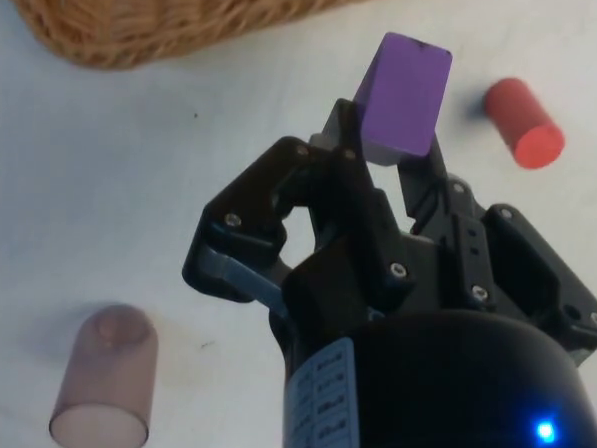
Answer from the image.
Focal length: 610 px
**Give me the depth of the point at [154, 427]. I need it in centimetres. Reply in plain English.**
The estimated depth of the point at [154, 427] from the camera is 59.2cm.

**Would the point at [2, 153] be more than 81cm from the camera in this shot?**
Nope

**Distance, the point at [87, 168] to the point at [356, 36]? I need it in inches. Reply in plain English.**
distance from the point at [87, 168] to the point at [356, 36] is roughly 7.7in

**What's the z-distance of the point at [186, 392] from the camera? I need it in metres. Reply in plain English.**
Relative to the camera, the point at [186, 392] sits at a depth of 0.563m.

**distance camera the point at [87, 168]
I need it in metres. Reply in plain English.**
The camera is separated from the point at [87, 168] by 0.411m.

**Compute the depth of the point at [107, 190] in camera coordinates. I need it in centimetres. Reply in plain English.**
The distance between the lens and the point at [107, 190] is 42.2cm.

